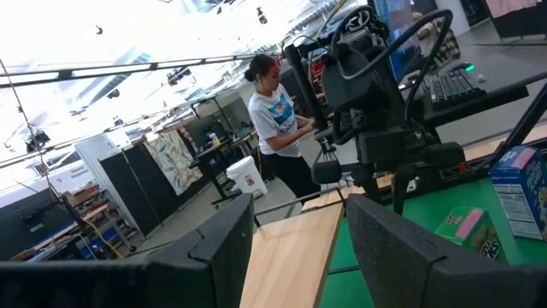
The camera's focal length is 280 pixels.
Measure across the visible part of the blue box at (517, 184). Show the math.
True size ~ 13.9 cm
Edges: (517, 146), (517, 235)
Size in pixels = 235 - 146 = 89 px
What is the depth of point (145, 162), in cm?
518.3
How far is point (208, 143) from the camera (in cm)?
447.4
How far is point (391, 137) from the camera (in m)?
0.306
